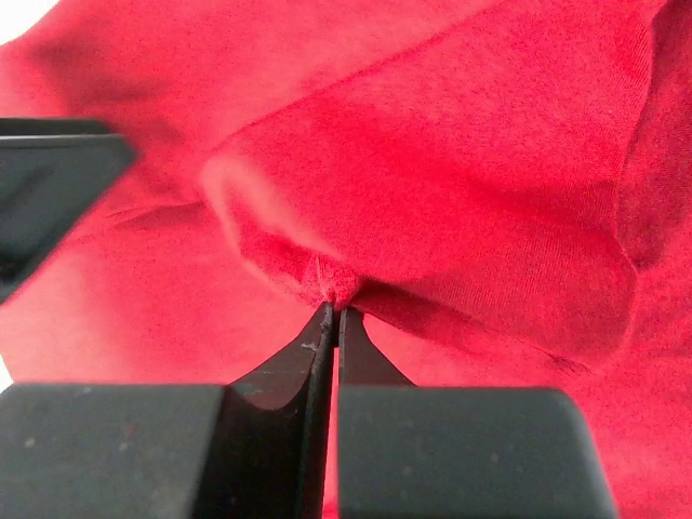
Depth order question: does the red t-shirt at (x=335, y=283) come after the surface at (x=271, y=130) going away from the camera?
No.
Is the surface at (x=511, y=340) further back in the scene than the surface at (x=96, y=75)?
No.
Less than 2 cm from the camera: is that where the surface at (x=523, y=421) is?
No.
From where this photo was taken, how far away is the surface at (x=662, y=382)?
15.7 cm.
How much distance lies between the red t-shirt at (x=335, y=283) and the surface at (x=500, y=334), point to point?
6.6 cm.
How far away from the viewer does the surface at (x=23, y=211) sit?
16.9 cm.
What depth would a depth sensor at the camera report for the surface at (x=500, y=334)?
16.3 cm.
